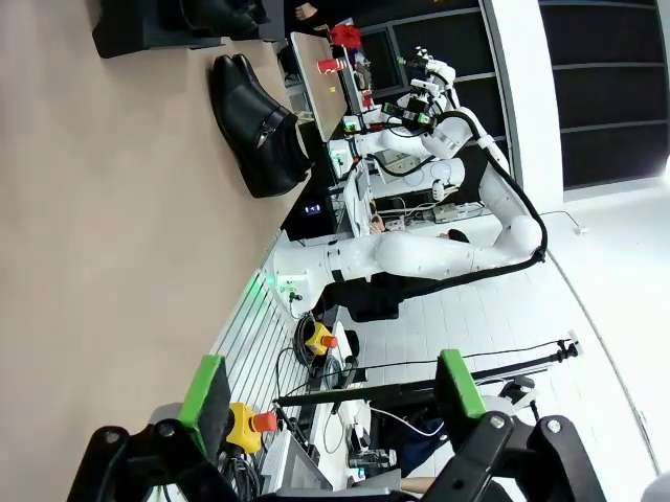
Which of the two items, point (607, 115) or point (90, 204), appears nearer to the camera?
point (90, 204)

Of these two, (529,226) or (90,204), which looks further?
(529,226)

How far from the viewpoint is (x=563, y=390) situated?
7.478 feet

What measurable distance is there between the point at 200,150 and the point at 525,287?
337.0 cm

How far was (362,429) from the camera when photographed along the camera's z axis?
4.558 feet

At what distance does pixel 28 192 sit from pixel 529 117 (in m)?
4.599

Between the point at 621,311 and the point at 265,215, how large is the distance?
10.398 feet

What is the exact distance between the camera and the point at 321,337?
1129 mm

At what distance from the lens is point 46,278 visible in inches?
9.53

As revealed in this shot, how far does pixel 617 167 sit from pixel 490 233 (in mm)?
1987

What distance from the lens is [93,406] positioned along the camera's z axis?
0.261 metres

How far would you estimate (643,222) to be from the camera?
3282mm

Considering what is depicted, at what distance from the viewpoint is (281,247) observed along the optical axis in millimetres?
1048

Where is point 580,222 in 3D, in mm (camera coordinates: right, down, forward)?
(2726, -552, 3719)

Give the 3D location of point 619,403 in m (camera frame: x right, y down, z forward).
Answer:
(1.912, 0.918, 2.003)

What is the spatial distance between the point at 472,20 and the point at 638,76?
213.5 centimetres

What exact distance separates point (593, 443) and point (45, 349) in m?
2.685

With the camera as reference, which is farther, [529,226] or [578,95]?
[578,95]

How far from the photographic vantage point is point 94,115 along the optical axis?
1.019ft

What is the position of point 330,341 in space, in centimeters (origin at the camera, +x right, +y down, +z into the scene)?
(-3.6, 21.3, 111.3)

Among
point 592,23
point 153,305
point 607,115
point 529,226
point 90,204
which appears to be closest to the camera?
point 90,204

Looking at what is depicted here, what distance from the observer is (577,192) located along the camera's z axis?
4.068 meters

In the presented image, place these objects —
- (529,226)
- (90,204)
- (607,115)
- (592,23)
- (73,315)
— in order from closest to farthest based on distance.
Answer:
1. (73,315)
2. (90,204)
3. (529,226)
4. (592,23)
5. (607,115)
